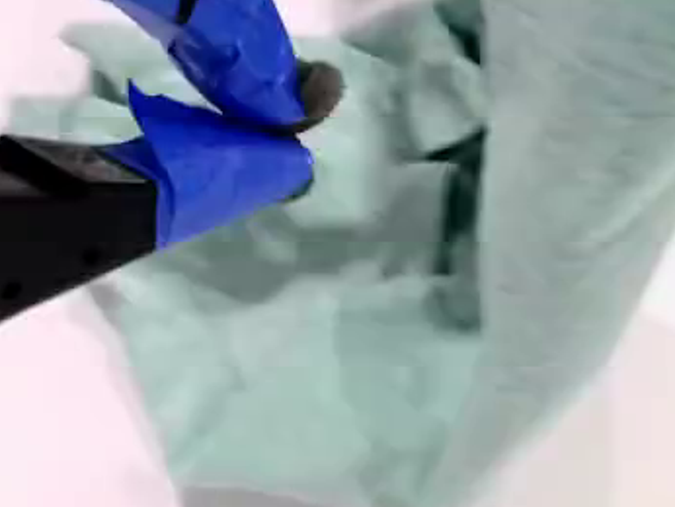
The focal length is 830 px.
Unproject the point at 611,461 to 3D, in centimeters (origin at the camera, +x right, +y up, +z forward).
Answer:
(5.8, -4.8, 18.4)

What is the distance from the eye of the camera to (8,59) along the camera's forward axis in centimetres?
30.2

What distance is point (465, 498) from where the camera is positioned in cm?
18.6

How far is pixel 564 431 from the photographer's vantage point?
190 millimetres

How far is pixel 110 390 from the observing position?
0.230 meters

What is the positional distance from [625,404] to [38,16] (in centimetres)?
24.8

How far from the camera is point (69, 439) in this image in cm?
22.8

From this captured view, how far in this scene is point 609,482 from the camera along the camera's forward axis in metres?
0.182

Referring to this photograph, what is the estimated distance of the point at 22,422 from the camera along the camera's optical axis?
23.5 cm

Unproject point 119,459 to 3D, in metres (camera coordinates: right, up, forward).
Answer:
(-0.053, -0.055, 0.221)

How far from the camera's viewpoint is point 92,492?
220mm

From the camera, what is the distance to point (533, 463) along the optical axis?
0.189 meters

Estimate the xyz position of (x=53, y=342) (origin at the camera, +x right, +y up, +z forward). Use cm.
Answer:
(-7.7, -2.6, 24.2)
